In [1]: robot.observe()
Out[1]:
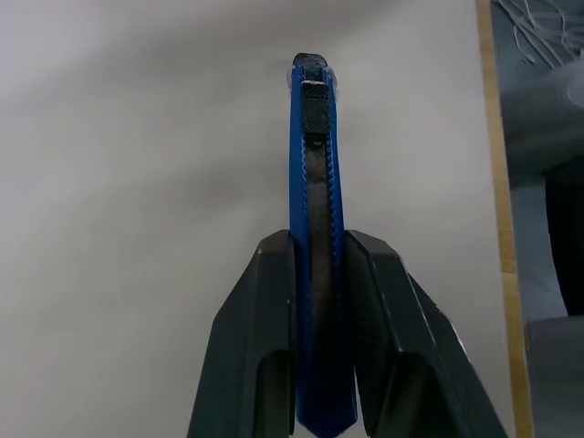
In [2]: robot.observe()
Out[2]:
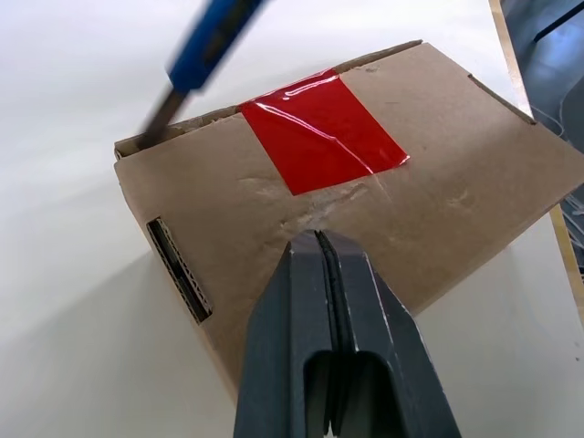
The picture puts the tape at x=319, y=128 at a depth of 13.6 cm.
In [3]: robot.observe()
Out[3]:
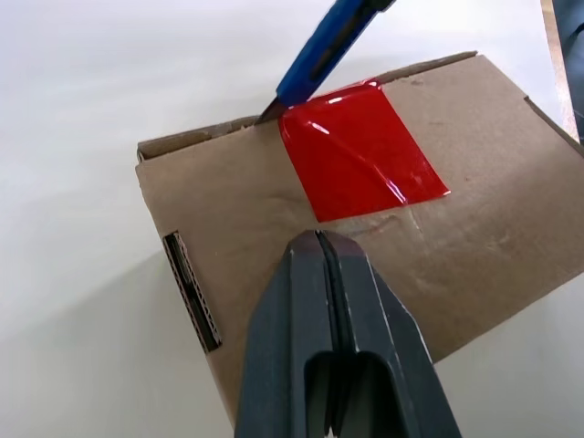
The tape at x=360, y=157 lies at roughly 12.0 cm from the camera.
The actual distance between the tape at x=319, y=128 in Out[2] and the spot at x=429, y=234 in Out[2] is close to 5.6 cm.
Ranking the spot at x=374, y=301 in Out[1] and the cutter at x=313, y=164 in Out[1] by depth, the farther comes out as the cutter at x=313, y=164 in Out[1].
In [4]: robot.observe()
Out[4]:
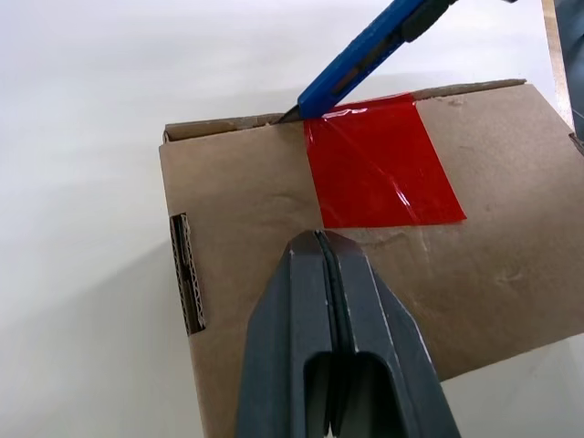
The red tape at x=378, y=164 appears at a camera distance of 12.0 cm.
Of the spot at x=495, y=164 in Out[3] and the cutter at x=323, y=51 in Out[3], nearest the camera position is the cutter at x=323, y=51 in Out[3].
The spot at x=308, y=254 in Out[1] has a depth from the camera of 8.8 cm.
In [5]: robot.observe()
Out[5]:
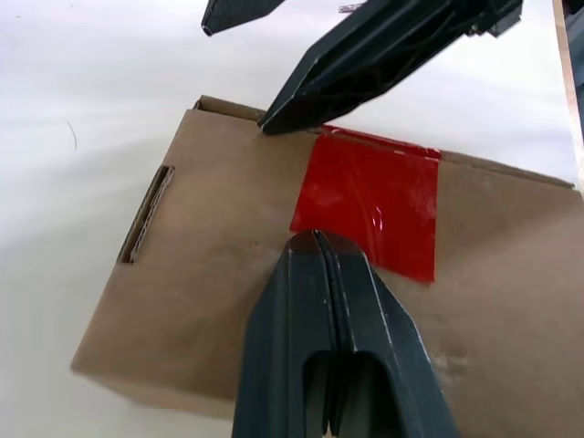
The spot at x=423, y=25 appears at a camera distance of 9.6 cm.
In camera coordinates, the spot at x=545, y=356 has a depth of 9.2 cm.
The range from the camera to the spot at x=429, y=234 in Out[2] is 11.4 cm.
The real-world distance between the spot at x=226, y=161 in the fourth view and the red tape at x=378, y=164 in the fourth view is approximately 5.0 cm.
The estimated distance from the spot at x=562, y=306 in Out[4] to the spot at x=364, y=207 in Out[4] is 6.4 cm.
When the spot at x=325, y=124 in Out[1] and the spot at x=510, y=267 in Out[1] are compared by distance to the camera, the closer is the spot at x=325, y=124 in Out[1].
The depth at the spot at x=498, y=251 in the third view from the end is 10.9 cm.
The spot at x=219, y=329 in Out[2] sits 9.2 cm from the camera.
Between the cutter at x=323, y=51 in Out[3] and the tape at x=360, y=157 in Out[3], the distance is 3.5 cm.
